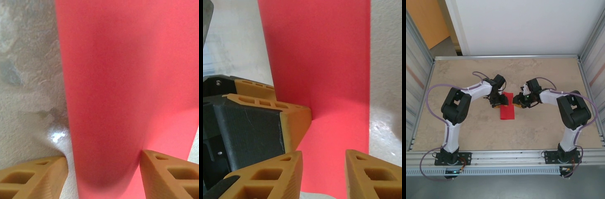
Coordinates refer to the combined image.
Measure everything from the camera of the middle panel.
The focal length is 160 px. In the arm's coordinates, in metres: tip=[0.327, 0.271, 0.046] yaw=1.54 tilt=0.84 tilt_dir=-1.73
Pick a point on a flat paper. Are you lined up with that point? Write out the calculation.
Flat paper: pixel (328, 62)
Where the gripper would land if lowered vertically: (362, 133)
Gap right in the picture: about -0.029 m
Gap up in the picture: about 0.047 m
Picture right, in the arm's axes = (cos(yaw), sin(yaw)) = (cos(1.54), sin(1.54)) = (0.031, 1.000)
Picture up, in the arm's axes = (-sin(yaw), cos(yaw)) = (-1.000, 0.031)
Move = gap right * picture right + gap up * picture up = -0.029 * (0.031, 1.000) + 0.047 * (-1.000, 0.031) = (-0.048, -0.028) m
Target = tip + move = (0.327, 0.271) + (-0.048, -0.028) = (0.279, 0.243) m
Distance to move = sqrt((-0.048)^2 + (-0.028)^2) = 0.056 m
Lined up (within 0.02 m)? 0.056 >= 0.02, so no
